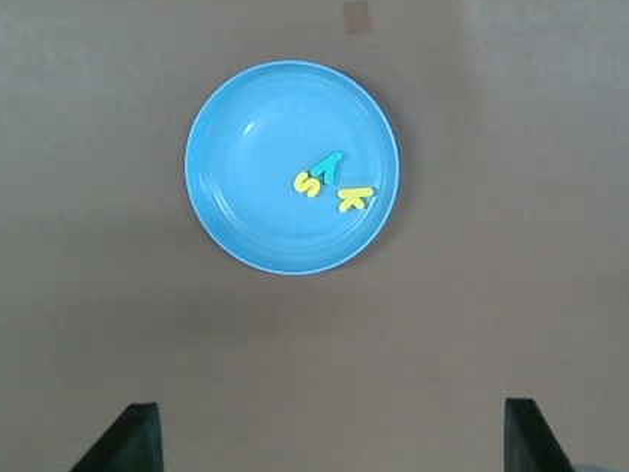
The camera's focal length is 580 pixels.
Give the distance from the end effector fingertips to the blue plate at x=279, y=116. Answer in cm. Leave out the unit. 41.1
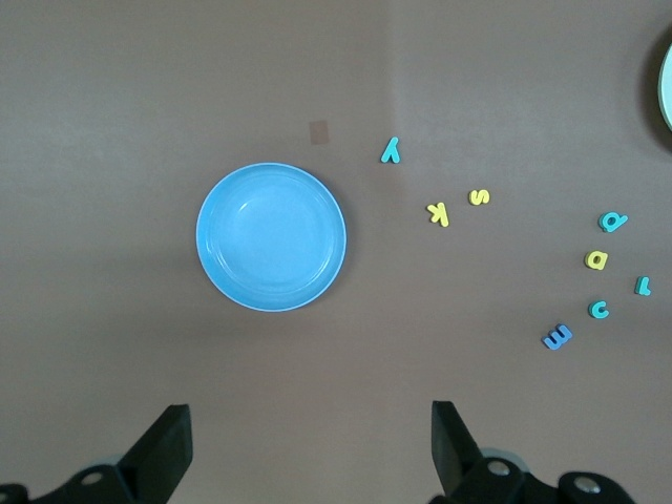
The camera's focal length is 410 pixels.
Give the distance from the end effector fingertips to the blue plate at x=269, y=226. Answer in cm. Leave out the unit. 40.9
